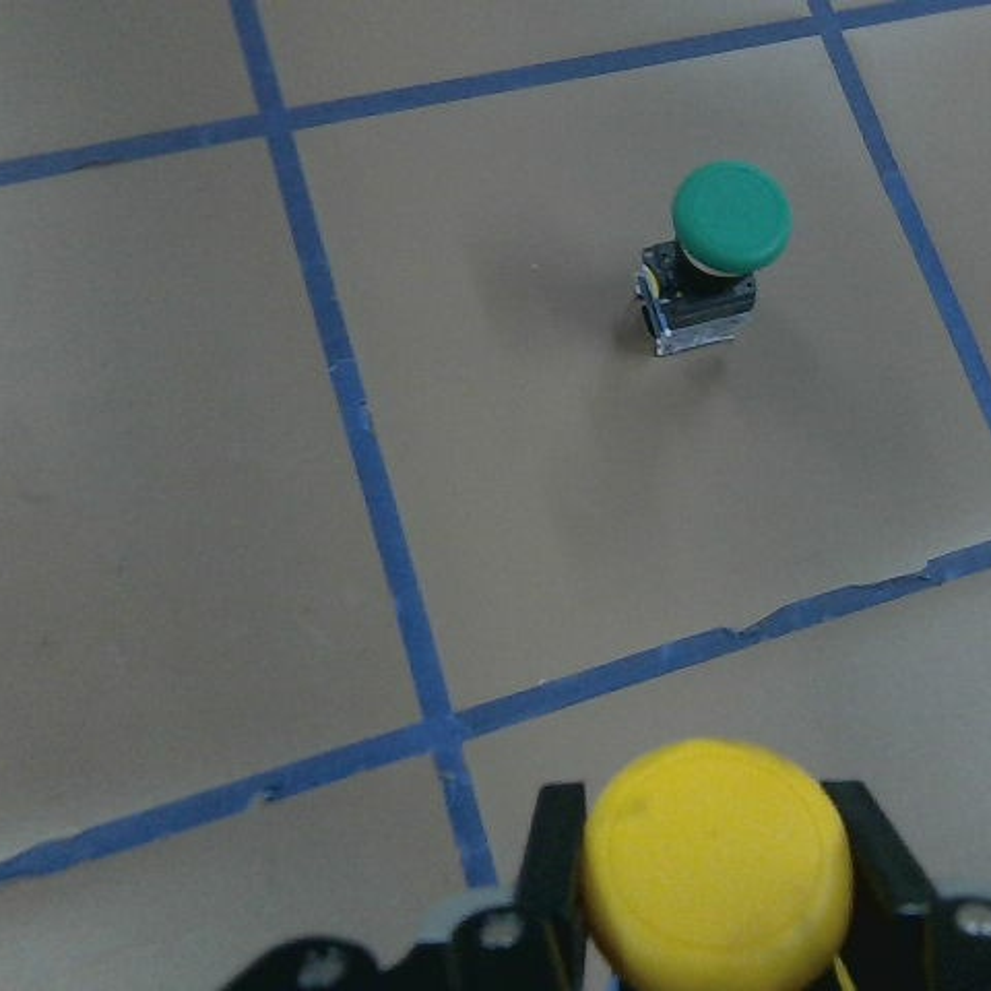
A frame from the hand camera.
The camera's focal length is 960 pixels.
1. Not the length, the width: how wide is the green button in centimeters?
Something like 4 cm.
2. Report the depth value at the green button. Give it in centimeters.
Close to 30 cm.
